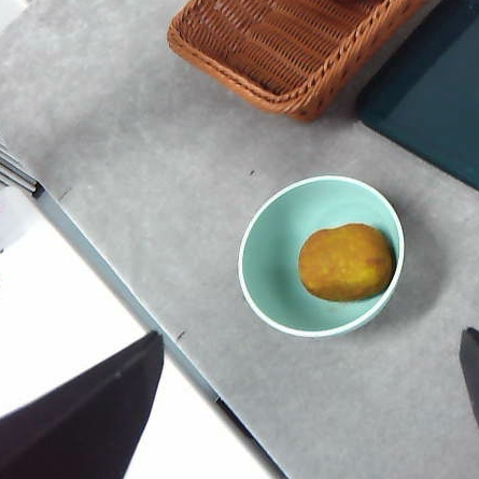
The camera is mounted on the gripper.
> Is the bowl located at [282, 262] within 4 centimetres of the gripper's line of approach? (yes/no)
no
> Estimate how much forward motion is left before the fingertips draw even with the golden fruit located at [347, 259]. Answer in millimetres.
205 millimetres
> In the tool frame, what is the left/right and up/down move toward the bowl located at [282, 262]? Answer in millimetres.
24 millimetres to the left / 92 millimetres down
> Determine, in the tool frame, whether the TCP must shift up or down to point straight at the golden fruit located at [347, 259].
down
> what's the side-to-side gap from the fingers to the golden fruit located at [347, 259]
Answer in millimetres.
24 millimetres to the right
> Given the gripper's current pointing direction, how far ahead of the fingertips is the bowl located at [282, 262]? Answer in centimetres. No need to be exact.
25 centimetres
